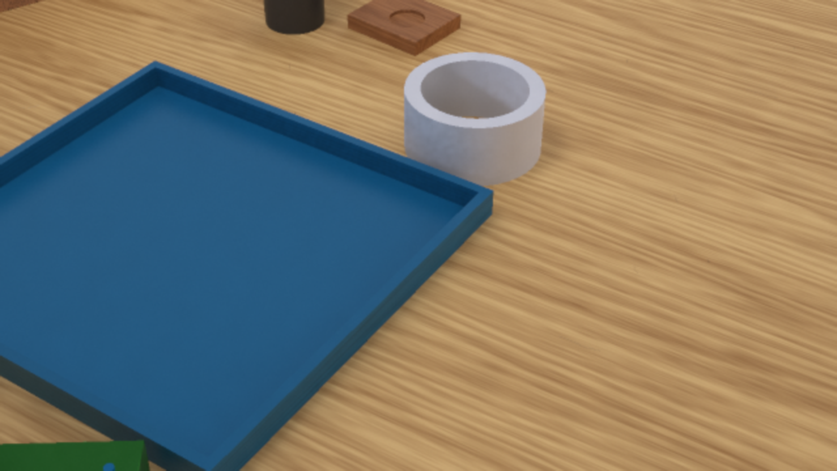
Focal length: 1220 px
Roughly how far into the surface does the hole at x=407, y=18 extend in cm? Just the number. 0.3
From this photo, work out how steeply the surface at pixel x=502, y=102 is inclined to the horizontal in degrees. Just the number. 90
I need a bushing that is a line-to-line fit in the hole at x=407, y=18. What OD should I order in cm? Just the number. 3.0
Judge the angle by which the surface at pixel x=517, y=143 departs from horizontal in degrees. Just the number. 90
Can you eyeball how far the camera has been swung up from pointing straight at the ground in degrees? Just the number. 51
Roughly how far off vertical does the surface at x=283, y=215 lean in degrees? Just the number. 90
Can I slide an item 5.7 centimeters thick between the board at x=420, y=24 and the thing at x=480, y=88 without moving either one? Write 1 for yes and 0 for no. 1
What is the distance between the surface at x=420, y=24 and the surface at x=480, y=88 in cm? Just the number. 13.0
